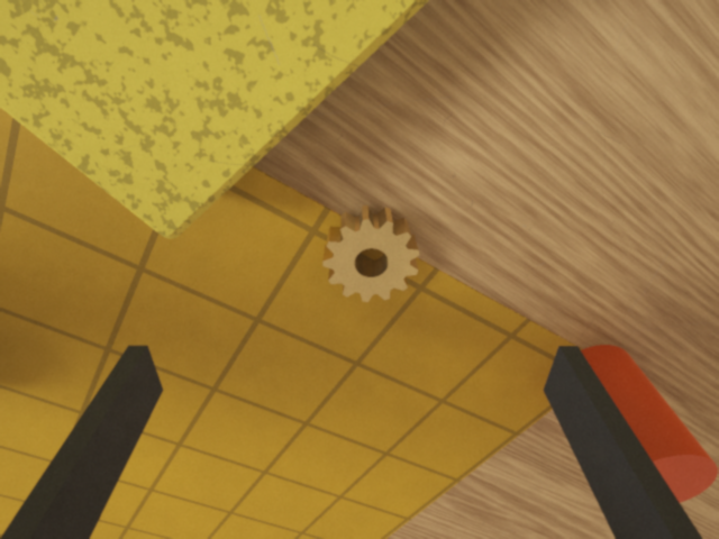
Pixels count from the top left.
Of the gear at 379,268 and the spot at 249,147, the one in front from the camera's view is the spot at 249,147.
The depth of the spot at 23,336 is 182 millimetres.
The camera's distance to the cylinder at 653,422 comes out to 154 millimetres.
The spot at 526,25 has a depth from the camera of 122 millimetres.
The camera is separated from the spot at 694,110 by 136 millimetres.
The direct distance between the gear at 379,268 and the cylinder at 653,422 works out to 116 millimetres.
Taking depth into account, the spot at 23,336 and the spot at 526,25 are 227 millimetres apart.
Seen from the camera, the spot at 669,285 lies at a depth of 173 millimetres.
